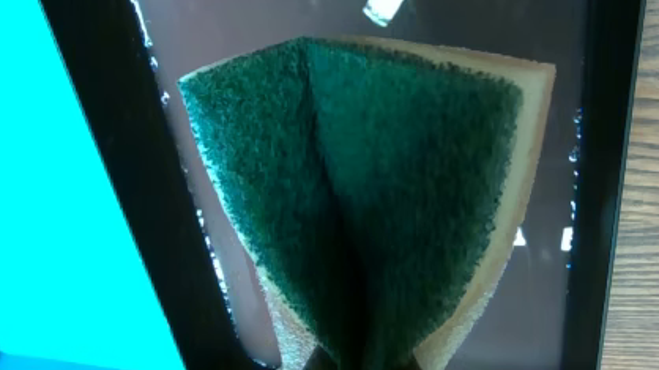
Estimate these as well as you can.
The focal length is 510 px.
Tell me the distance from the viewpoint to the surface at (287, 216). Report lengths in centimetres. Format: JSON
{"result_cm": 8.5}
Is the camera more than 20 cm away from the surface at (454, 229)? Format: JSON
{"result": false}
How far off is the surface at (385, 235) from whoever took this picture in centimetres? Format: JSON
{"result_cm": 8.4}
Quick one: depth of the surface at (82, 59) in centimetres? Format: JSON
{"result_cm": 18.8}
